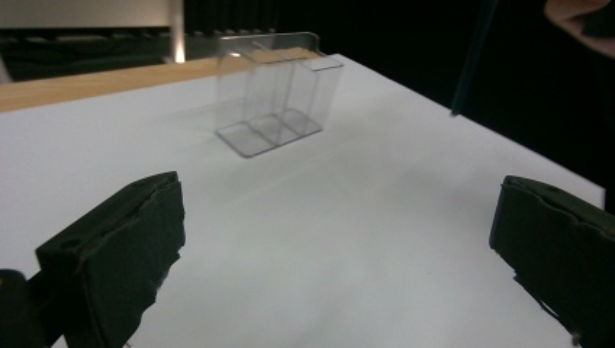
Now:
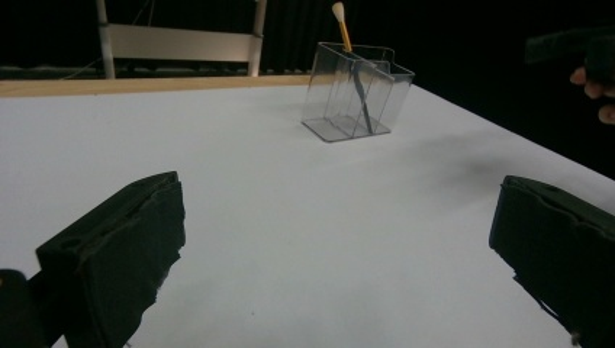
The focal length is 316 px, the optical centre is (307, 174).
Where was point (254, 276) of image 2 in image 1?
out of view
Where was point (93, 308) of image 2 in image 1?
on the gripper
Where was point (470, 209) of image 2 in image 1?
[409, 222]
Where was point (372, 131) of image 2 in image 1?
[300, 132]
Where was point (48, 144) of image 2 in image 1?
out of view
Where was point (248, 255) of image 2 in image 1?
out of view
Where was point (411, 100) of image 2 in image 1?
[345, 80]
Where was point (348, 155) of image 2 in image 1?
[273, 172]
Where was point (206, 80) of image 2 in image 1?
[96, 78]
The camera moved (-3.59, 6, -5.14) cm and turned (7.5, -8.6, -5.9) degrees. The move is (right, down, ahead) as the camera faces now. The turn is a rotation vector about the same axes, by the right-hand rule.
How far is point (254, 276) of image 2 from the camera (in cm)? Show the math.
Match in image 1: out of view, so can't triangulate
Depth ≈ 20.4 cm
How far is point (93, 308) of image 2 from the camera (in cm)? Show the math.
Match in image 1: it moves with the camera, so can't triangulate
Depth ≈ 5.5 cm
